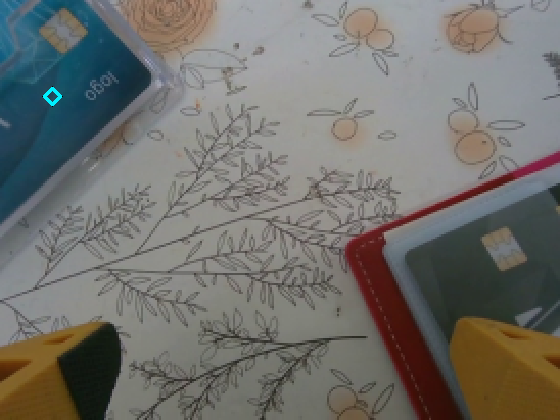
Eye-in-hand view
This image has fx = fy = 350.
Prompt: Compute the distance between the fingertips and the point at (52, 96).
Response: It measures 4.1 inches.

